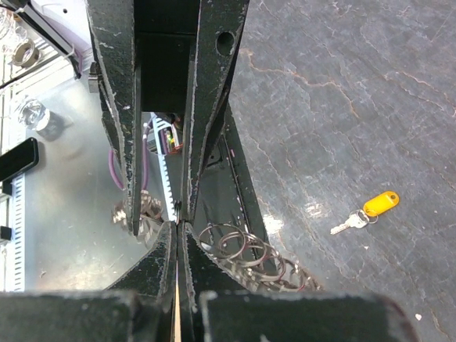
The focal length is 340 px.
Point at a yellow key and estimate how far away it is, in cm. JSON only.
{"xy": [386, 199], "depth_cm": 45.9}
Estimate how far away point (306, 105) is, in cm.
55.3
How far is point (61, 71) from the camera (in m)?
0.84
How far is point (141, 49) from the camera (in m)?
0.16
